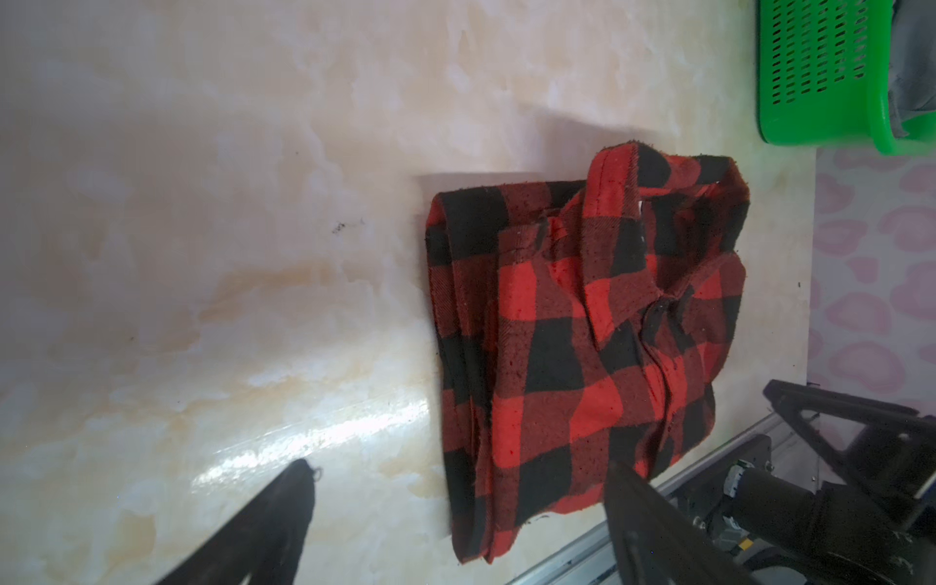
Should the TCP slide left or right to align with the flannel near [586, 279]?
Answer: right
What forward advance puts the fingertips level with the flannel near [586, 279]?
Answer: approx. 109 mm
